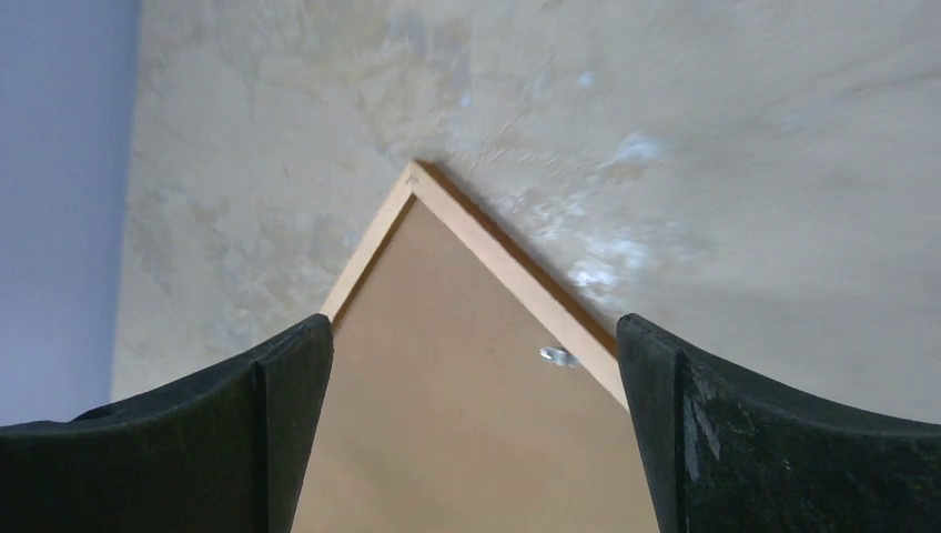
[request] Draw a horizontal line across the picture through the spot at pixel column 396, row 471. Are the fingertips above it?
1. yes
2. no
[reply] 1
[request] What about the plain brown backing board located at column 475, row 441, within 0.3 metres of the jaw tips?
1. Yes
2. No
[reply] 1
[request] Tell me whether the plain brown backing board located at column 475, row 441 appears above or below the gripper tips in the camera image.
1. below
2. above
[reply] 1
